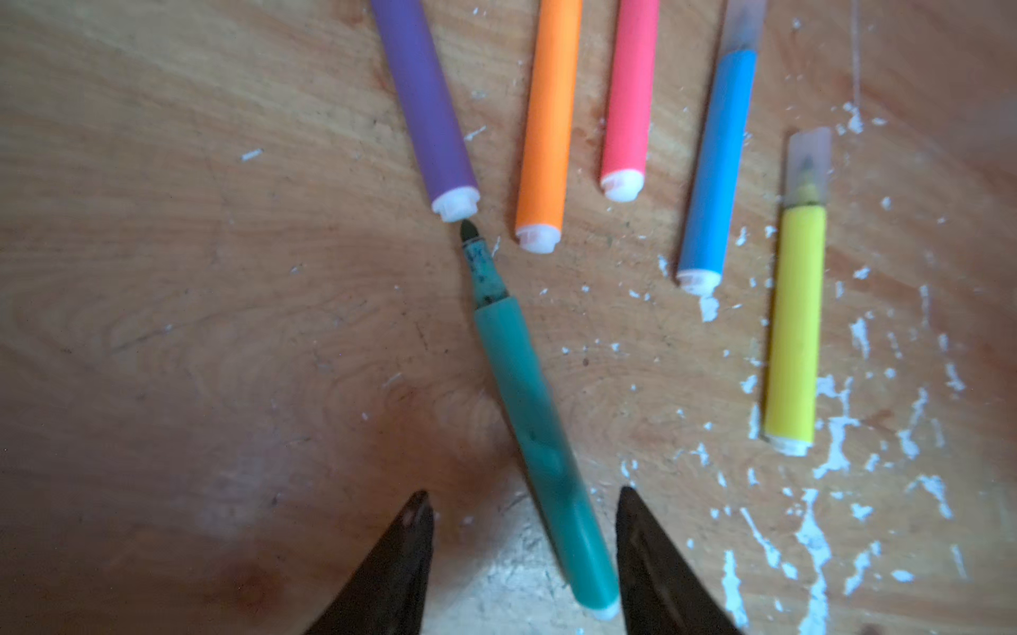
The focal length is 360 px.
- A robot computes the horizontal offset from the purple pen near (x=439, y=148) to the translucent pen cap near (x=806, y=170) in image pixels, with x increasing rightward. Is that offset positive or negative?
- positive
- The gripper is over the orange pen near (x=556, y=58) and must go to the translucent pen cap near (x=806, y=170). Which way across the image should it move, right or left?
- right
